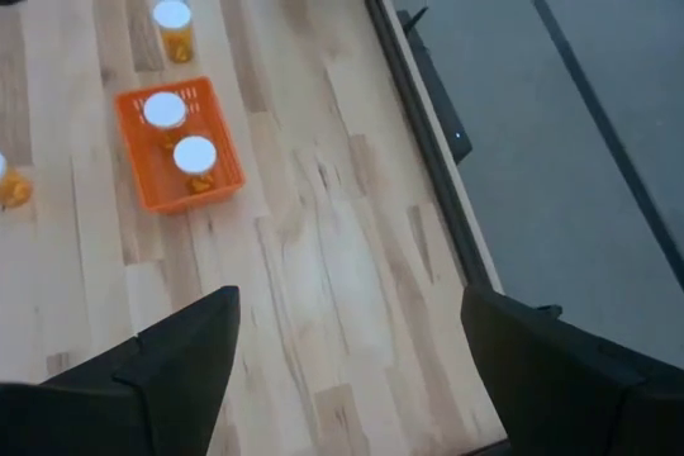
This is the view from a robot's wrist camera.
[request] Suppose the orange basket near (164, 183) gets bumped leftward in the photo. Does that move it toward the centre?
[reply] no
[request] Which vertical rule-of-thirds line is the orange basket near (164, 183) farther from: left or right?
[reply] right
